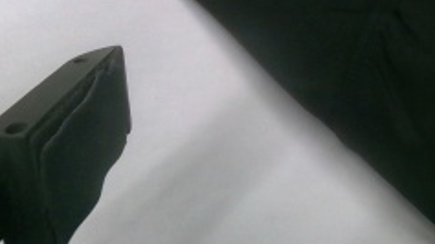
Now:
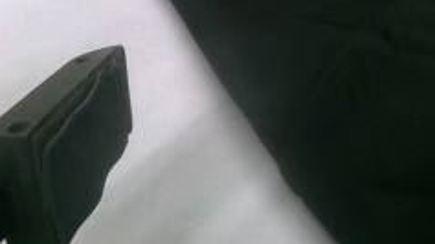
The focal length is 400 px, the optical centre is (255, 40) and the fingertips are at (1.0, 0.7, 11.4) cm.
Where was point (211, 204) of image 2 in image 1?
[259, 170]
